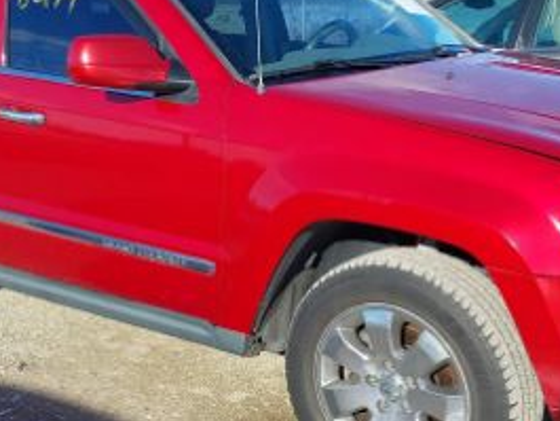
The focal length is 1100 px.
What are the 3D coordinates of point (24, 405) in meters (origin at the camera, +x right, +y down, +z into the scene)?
(-1.02, 0.78, 4.36)

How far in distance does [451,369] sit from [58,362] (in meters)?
2.10

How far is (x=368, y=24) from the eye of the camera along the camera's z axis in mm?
4406

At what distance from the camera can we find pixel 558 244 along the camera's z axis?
3034 mm

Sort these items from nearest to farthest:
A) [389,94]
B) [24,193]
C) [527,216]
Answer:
[527,216], [389,94], [24,193]

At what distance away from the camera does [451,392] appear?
3344 millimetres

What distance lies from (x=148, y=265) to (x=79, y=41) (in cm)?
86

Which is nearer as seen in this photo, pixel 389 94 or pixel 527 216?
pixel 527 216

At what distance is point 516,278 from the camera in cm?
311

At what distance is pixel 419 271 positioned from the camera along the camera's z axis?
3304 mm

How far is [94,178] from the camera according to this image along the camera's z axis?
408cm

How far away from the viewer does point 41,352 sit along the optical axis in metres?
4.94

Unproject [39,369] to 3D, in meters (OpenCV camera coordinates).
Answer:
(-1.05, 0.69, 4.74)

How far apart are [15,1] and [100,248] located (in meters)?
1.09

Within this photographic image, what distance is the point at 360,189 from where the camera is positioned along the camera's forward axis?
11.0 feet

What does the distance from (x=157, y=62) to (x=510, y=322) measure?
1.46 m

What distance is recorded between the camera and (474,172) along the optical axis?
3.17 metres

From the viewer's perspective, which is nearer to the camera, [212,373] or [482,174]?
[482,174]

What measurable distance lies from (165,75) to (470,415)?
151 centimetres

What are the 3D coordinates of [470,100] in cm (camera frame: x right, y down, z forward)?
(61, -35, 356)

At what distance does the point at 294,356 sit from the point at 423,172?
800 millimetres

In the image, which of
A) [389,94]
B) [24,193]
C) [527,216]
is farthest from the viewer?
[24,193]
